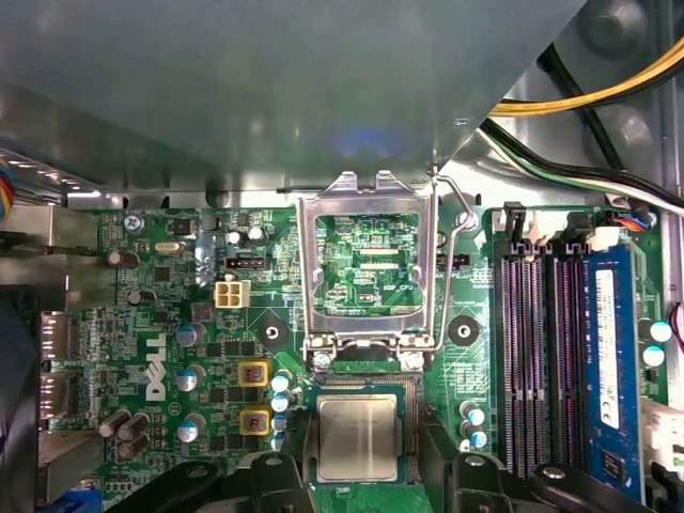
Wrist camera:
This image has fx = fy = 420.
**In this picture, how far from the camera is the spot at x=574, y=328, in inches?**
6.3 in

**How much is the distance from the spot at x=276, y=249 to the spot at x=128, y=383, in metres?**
0.079 m

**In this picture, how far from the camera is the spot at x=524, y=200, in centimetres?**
17.6 cm

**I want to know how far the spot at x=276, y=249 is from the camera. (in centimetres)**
16.9 cm

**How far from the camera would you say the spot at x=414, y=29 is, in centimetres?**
6.5 cm

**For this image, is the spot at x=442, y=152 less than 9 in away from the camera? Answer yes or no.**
Yes

